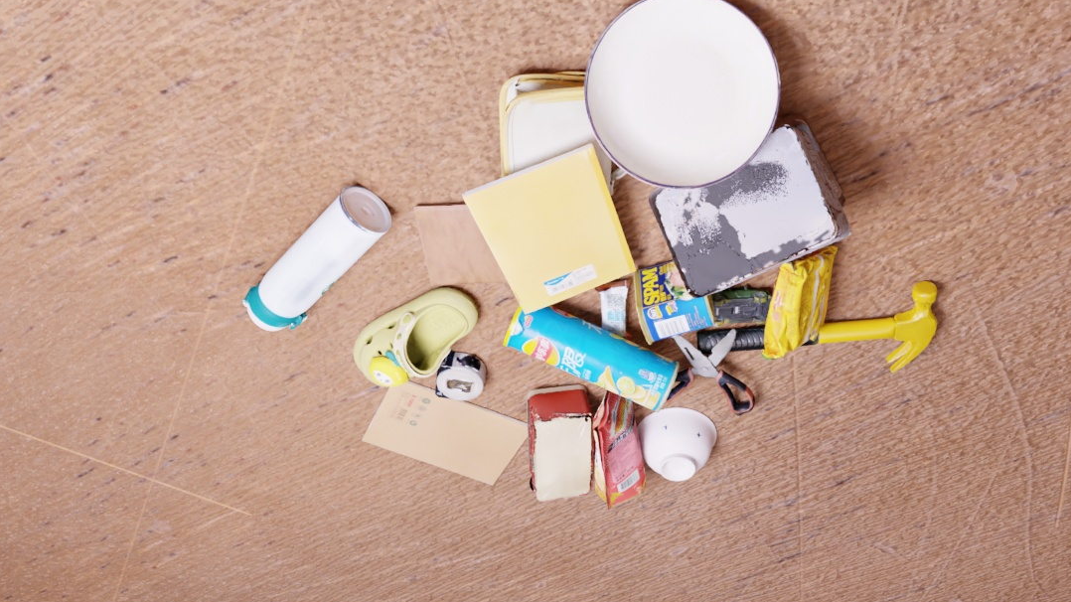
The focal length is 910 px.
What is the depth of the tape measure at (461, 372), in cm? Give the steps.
Endpoints: (436, 375), (486, 375)
Actual size ≈ 6.7 cm
Size in pixels = 486 − 436 = 50 px
Distance from the camera = focal length × actual size / size in pixels = 910 × 6.7 / 50 = 121.9 cm
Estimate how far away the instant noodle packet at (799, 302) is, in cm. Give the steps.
Endpoints: (835, 246), (765, 357)
Actual size ≈ 15.5 cm
Size in pixels = √((835 − 765)² + (357 − 246)²) = 131 px
Distance from the camera = focal length × actual size / size in pixels = 910 × 15.5 / 131 = 107.7 cm
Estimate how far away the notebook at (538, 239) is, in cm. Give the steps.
Endpoints: (490, 251), (613, 202)
Actual size ≈ 14.7 cm
Size in pixels = √((613 − 490)² + (251 − 202)²) = 132 px
Distance from the camera = focal length × actual size / size in pixels = 910 × 14.7 / 132 = 101.3 cm
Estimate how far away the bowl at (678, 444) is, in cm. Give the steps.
Endpoints: (639, 433), (717, 433)
Actual size ≈ 11.1 cm
Size in pixels = 717 − 639 = 78 px
Distance from the camera = focal length × actual size / size in pixels = 910 × 11.1 / 78 = 129.5 cm
